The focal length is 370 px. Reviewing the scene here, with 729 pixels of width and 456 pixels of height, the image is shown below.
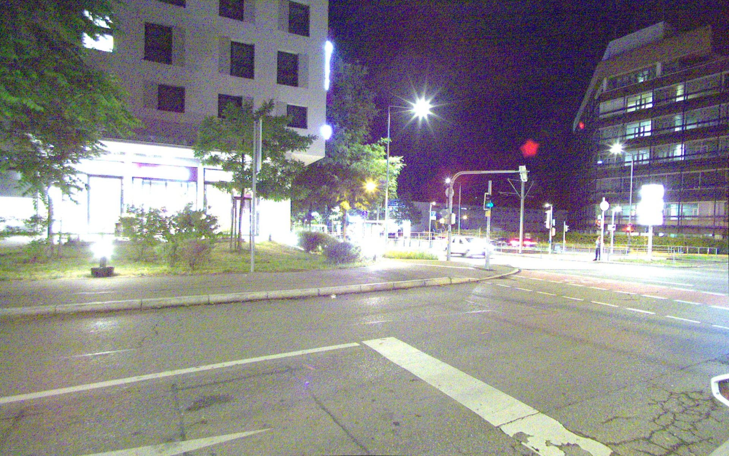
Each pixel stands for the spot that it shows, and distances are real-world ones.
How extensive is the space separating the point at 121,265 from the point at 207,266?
1.99 meters

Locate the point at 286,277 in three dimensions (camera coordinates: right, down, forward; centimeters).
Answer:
(-189, 105, 869)

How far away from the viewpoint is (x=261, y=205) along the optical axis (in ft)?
68.3

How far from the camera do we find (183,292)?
680cm

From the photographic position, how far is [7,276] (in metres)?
7.27

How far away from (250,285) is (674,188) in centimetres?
6111

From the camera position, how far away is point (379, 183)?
30.6 meters

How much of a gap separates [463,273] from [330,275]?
5118 millimetres

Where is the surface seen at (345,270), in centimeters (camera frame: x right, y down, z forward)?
(-61, 105, 1026)

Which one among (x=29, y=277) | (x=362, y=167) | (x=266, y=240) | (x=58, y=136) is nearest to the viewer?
(x=29, y=277)

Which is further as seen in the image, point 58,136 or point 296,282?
point 58,136

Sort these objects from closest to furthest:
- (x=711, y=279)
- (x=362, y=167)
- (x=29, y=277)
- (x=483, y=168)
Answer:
(x=29, y=277), (x=711, y=279), (x=483, y=168), (x=362, y=167)

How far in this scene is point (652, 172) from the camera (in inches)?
2060

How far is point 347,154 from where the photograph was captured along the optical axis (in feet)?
116

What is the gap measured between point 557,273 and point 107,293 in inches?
533

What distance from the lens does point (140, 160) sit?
18.3m

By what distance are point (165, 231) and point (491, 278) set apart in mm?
9710

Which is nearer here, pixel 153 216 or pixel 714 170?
pixel 153 216

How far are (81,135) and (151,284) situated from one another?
219 inches

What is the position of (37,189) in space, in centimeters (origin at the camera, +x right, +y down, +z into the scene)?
(-745, -91, 844)

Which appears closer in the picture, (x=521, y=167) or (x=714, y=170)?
(x=521, y=167)

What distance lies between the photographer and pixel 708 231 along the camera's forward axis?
4817 cm

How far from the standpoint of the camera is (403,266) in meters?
11.8
